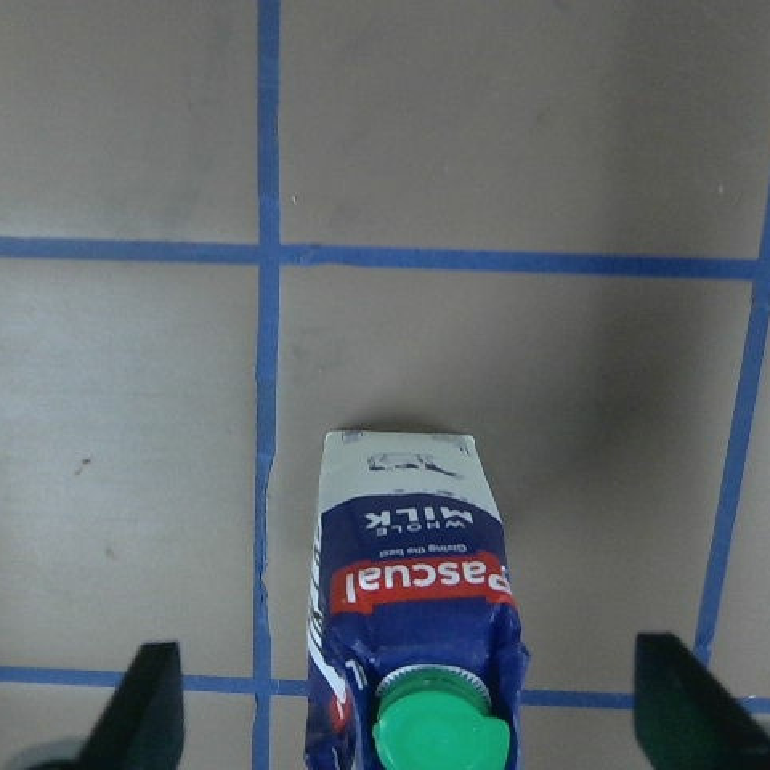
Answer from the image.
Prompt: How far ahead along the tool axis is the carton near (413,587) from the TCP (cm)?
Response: 5.4

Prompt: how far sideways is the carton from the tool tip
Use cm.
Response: right 0.6

